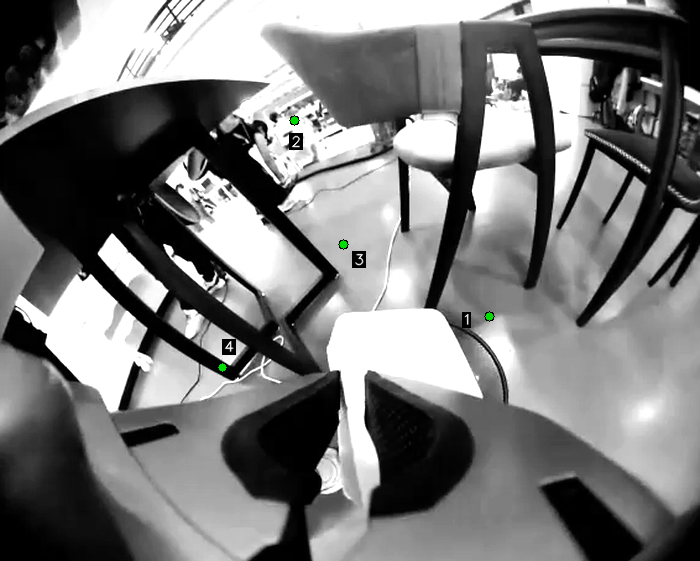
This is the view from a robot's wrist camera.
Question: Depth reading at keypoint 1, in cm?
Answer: 47.3

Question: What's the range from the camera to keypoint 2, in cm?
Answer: 212.7

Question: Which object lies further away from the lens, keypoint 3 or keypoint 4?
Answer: keypoint 3

